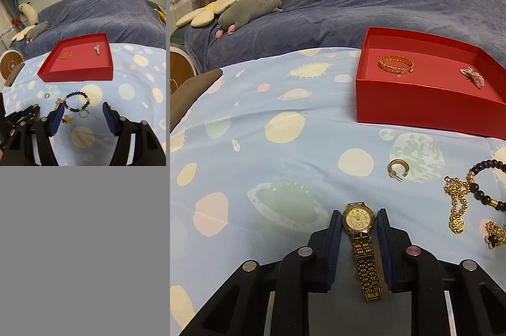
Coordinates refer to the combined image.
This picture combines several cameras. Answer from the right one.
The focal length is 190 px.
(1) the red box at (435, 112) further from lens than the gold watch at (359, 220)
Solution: yes
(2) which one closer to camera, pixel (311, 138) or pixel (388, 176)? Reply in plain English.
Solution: Going with pixel (388, 176).
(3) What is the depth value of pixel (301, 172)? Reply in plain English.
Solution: Around 15.5 cm.
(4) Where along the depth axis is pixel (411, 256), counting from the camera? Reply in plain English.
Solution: It's roughly 6.9 cm from the lens.
